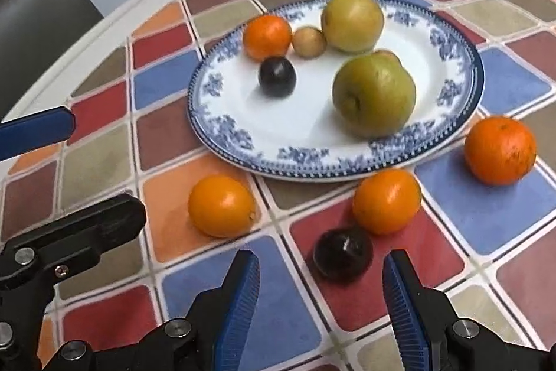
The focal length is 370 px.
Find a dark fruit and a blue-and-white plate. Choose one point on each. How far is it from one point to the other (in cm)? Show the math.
Dark fruit: at (277, 73), depth ≈ 24.3 cm
Blue-and-white plate: at (293, 137), depth ≈ 22.7 cm
Difference in the image plane ≈ 4.7 cm
Depth difference = 24.3 - 22.7 = 1.6 cm
Straight-line distance = √(difference in the image plane² + depth difference²) = √(4.7² + 1.6²) = 5.0 cm
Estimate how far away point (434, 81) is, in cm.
24.3
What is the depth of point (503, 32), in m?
0.289
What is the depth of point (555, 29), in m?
0.289
